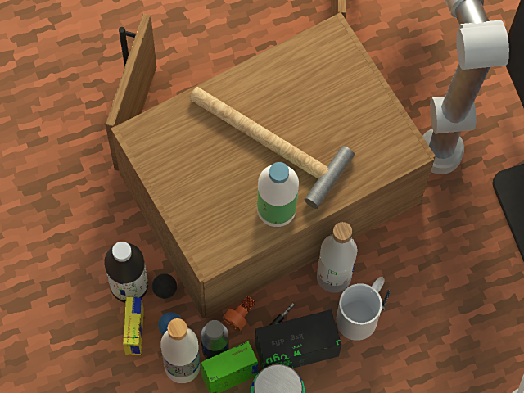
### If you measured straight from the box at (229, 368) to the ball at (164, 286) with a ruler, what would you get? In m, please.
approximately 0.20m

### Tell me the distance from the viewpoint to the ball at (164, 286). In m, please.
approximately 2.54m

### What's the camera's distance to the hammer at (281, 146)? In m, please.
approximately 2.44m

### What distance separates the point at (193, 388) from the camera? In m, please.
approximately 2.52m

